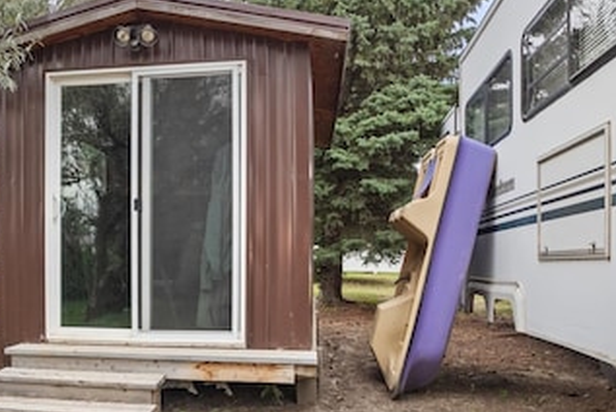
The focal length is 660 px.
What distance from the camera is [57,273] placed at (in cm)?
449

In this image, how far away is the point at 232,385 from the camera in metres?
4.83

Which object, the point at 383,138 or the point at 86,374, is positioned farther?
the point at 383,138

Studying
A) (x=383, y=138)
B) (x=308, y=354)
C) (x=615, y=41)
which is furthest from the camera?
(x=383, y=138)

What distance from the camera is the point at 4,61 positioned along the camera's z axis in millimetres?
4296

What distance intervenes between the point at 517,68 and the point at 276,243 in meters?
2.41

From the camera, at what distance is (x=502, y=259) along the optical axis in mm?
5679

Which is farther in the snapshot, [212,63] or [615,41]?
[212,63]

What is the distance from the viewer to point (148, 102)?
15.0 ft

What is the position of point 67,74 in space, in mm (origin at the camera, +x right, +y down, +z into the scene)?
(-1747, -957, 4601)

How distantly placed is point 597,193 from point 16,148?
12.2 feet

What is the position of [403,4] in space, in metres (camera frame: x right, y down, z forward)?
(1.35, -2.99, 10.45)

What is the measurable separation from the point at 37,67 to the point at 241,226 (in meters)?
1.91

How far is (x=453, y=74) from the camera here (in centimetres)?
1126

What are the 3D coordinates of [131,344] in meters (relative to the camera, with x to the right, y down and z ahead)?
(-1.22, 0.96, 4.38)

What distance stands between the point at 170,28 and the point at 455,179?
7.62ft

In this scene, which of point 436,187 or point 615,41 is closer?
point 615,41

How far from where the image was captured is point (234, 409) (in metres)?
4.38

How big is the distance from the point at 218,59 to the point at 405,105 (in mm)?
5921

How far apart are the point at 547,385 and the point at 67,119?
13.7 feet

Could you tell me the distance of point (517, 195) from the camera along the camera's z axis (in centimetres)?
525

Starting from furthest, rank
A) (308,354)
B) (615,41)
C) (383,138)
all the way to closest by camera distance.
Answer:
(383,138)
(308,354)
(615,41)

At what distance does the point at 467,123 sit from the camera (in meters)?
7.49
